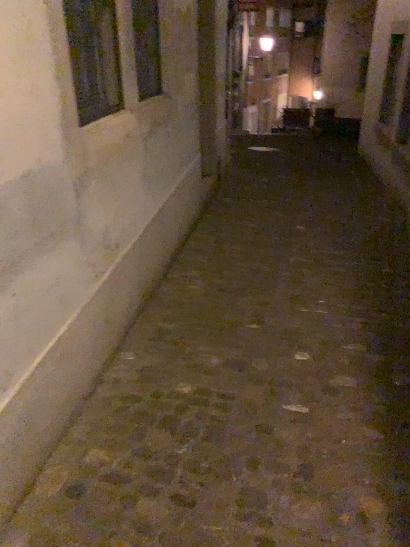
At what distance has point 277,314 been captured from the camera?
2.67m

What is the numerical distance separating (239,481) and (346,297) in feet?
5.25

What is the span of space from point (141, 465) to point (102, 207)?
1087mm

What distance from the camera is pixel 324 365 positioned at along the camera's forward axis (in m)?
2.18

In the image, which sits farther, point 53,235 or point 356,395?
point 356,395

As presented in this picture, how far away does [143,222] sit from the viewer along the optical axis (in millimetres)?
2656

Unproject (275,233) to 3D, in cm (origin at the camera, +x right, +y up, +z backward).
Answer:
(64, 31, -409)

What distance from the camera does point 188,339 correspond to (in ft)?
7.87

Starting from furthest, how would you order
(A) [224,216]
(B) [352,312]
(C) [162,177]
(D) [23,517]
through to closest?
(A) [224,216]
(C) [162,177]
(B) [352,312]
(D) [23,517]

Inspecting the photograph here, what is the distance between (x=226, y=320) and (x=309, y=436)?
0.95 metres

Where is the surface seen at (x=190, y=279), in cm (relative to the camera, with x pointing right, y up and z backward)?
(-10, -8, -310)

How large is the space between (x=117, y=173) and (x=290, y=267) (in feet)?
5.27

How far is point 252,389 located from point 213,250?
5.87ft

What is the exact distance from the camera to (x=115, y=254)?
7.29ft

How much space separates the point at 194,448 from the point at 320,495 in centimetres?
47

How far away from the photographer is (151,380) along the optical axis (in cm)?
207

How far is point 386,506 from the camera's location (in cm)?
144

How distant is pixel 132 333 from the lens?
2455 millimetres

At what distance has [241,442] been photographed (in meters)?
1.73

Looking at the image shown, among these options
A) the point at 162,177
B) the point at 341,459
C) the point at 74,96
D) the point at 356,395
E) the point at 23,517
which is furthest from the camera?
the point at 162,177

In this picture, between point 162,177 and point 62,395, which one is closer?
point 62,395

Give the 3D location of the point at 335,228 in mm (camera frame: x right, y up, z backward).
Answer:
(1202, 356, -4156)

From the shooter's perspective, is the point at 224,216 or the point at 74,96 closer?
the point at 74,96
